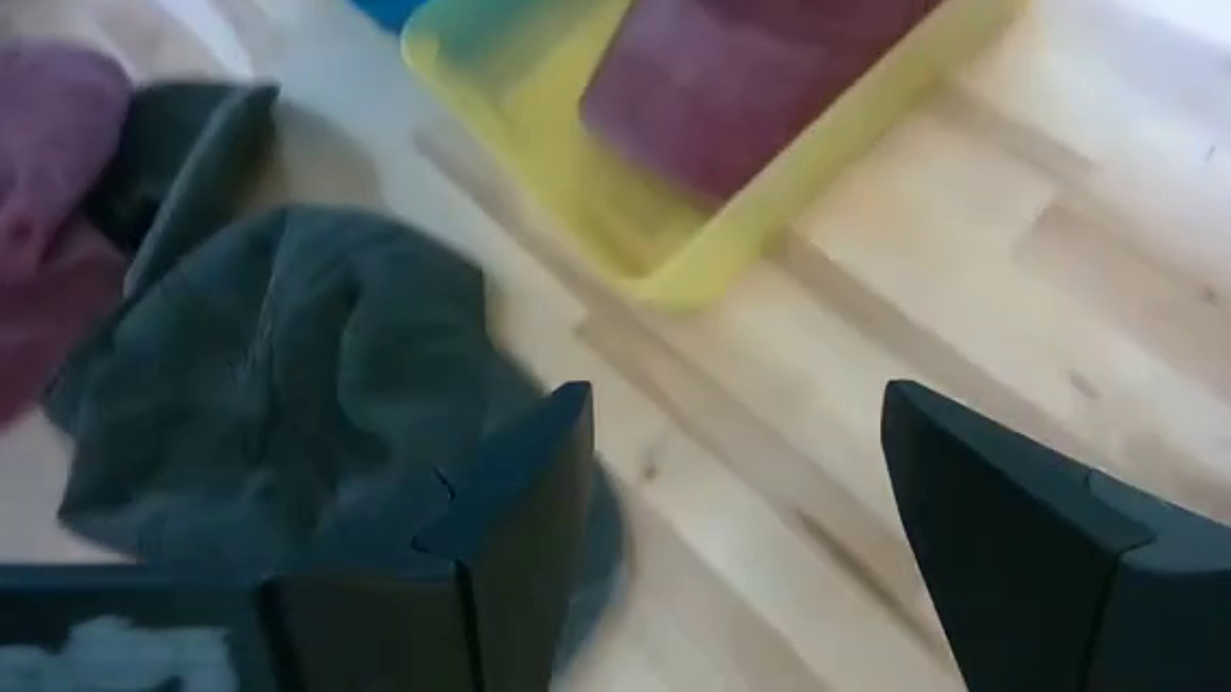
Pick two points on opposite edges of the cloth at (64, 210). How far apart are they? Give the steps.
True size ≈ 17.2 cm
Edges: (64, 46), (64, 357)
Size in pixels = 357 - 46 = 311 px
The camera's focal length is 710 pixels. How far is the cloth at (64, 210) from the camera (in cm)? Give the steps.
Depth = focal length * true size / size in pixels = 710 * 17.2 / 311 = 39.3 cm
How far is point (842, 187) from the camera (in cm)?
32.2
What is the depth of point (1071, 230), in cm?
29.1
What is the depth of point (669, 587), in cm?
28.9
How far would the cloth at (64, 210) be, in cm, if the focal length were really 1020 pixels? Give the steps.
Depth = focal length * true size / size in pixels = 1020 * 17.2 / 311 = 56.4 cm
